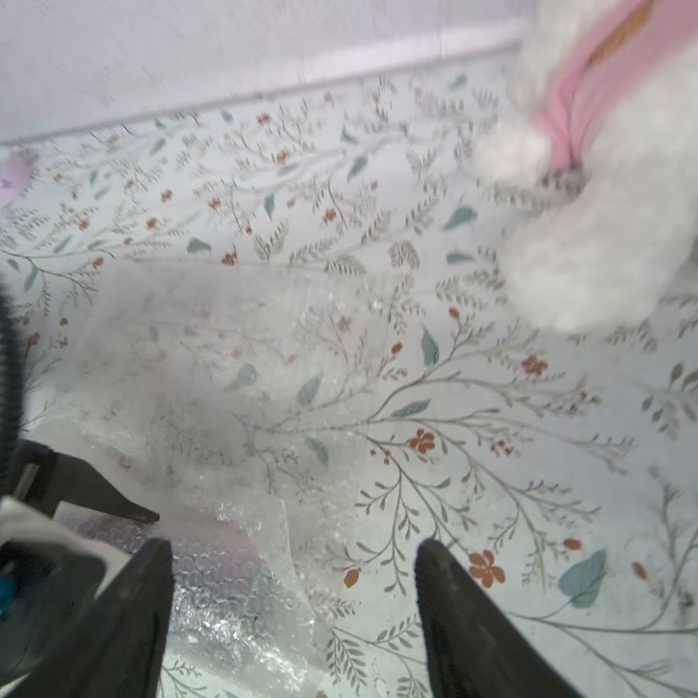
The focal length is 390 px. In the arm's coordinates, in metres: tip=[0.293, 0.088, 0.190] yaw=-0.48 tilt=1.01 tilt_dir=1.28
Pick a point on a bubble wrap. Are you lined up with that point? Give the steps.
Bubble wrap: pixel (222, 359)
Where the gripper would land if lowered straight down: (378, 574)
Error right in the image ≈ -0.120 m
Error up in the image ≈ 0.155 m
Image right, in the arm's axes = (cos(yaw), sin(yaw)) = (cos(-0.48), sin(-0.48)) = (0.887, -0.462)
Image up, in the arm's axes = (-sin(yaw), cos(yaw)) = (0.462, 0.887)
Move = error right × image right + error up × image up = -0.120 × (0.887, -0.462) + 0.155 × (0.462, 0.887) = (-0.035, 0.193) m
Goal = tip + move = (0.293, 0.088) + (-0.035, 0.193) = (0.258, 0.281) m
Distance to move = √((-0.035)² + 0.193²) = 0.196 m
Lined up (within 0.02 m)? 0.196 ≥ 0.02, so no
